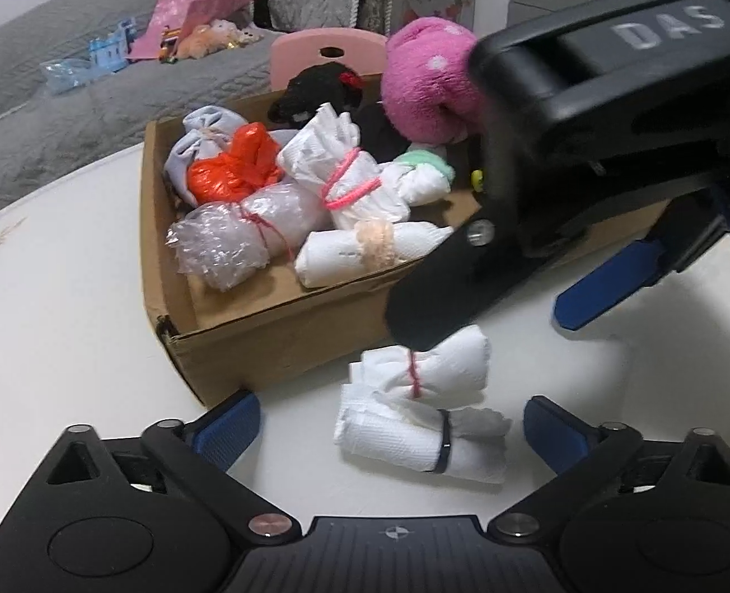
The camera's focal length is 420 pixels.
[request] Checking: how far is pixel 513,526 from my camera right now in centimeters? Format: JSON
[reply] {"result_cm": 5.8}
[request] Say which is more distant from the camera: pixel 160,353 or pixel 71,190. Format: JSON
[reply] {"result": "pixel 71,190"}
[request] Pick the farther one: pixel 586,395 or pixel 107,284. Format: JSON
[reply] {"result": "pixel 107,284"}
